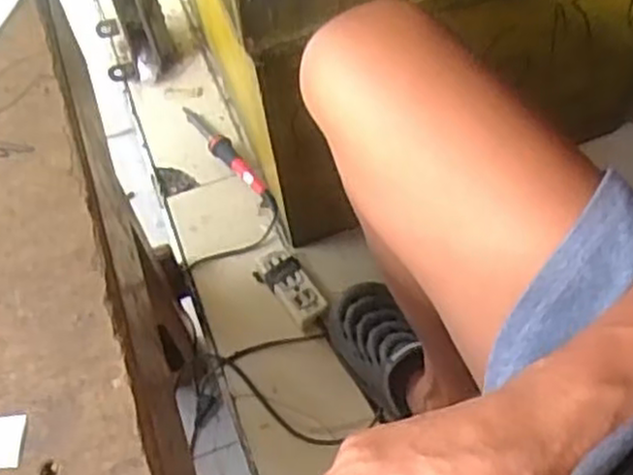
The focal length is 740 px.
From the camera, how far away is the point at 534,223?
1.379ft

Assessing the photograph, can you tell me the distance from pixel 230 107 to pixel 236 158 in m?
0.129

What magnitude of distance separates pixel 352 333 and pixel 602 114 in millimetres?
474

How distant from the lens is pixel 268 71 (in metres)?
0.695

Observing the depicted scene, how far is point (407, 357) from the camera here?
738 mm

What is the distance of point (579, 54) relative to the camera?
2.851 feet

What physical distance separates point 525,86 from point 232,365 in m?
0.481

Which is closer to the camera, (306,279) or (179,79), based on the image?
(306,279)

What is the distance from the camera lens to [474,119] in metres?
0.422

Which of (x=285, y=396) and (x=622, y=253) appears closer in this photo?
(x=622, y=253)

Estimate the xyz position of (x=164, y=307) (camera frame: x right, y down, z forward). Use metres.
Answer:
(-0.182, 0.084, 0.894)

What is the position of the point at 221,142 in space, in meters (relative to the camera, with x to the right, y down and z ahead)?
(-0.133, -0.134, 1.042)

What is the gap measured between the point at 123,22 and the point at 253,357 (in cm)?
55.9

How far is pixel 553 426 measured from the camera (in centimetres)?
28.9

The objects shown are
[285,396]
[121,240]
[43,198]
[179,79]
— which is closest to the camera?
[43,198]

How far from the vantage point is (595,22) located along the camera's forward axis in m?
0.830

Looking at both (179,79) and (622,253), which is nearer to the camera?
(622,253)

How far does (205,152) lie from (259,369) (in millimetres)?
347

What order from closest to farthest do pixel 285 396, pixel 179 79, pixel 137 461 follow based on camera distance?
1. pixel 137 461
2. pixel 285 396
3. pixel 179 79

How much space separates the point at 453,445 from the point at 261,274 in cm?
66.1

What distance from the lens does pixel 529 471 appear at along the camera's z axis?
0.277 m

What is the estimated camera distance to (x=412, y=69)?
0.430 metres

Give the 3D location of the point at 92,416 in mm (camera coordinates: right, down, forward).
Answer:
(-99, 79, 333)
